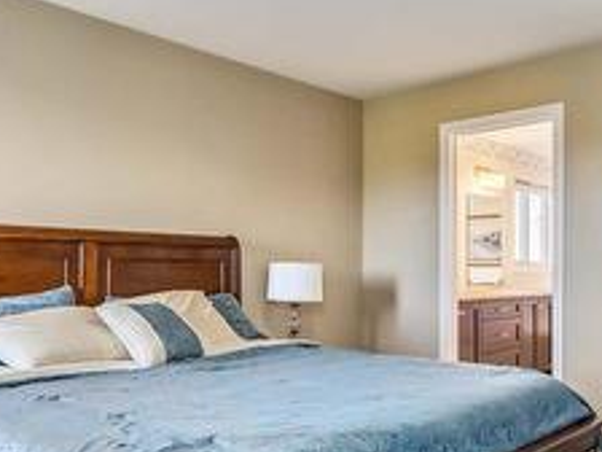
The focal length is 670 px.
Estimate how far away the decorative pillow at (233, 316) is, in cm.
373.0
